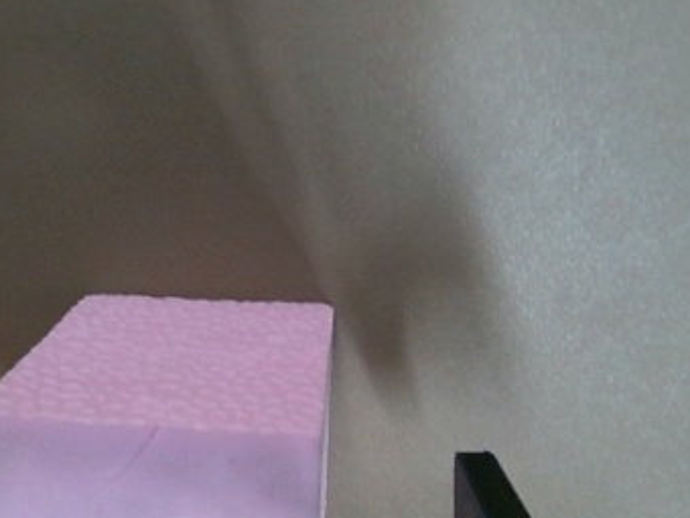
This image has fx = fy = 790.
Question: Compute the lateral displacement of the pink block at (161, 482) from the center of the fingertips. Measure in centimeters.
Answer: My estimate is 0.8 centimeters left.

